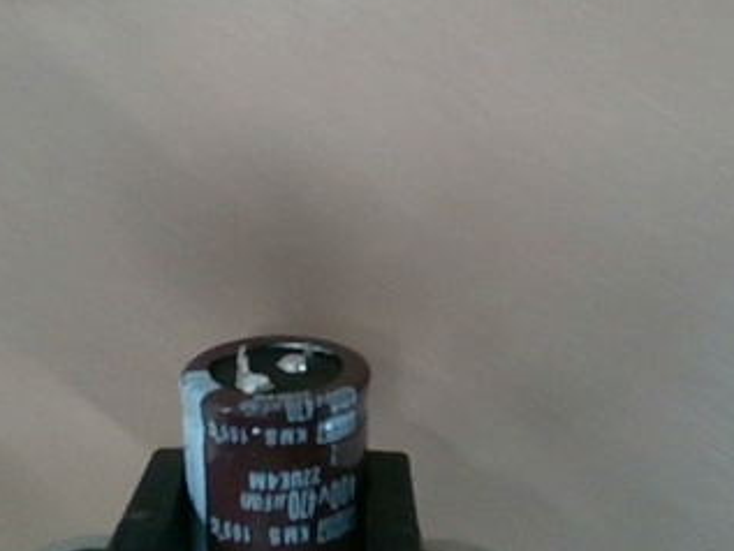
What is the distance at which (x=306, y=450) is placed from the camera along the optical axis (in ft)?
0.444

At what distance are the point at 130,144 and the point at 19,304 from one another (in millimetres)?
42

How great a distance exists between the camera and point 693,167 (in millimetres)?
173

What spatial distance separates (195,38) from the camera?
17.1 centimetres

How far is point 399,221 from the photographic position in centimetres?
17.8

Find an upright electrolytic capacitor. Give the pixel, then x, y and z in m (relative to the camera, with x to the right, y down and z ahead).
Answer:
(279, 441), at (-0.013, 0.024, 0.134)

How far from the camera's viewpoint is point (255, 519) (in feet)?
0.450

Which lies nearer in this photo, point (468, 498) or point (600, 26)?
point (600, 26)

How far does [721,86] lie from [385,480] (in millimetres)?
96

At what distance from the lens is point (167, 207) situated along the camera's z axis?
180mm

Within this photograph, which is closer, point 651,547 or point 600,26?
point 600,26

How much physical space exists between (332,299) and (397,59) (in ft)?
0.163

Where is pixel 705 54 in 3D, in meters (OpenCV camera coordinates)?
(0.063, -0.042, 0.167)

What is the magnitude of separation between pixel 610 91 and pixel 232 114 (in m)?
0.073

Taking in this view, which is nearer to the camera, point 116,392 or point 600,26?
point 600,26

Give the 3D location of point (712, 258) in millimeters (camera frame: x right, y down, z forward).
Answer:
(67, -4, 177)

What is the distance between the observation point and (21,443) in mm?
194

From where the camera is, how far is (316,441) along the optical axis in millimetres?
136
